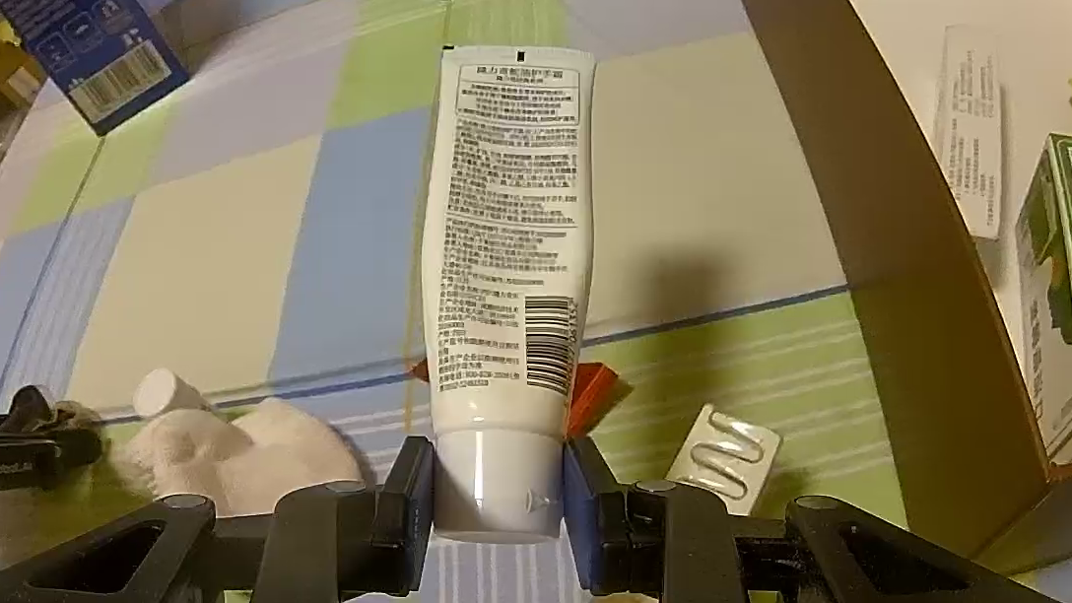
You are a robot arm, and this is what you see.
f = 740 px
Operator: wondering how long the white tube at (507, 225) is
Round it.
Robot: Roughly 10 cm.
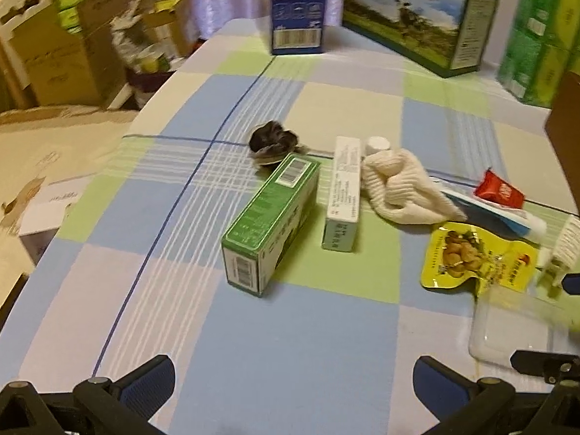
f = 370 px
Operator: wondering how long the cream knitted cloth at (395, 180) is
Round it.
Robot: Roughly 9 cm.
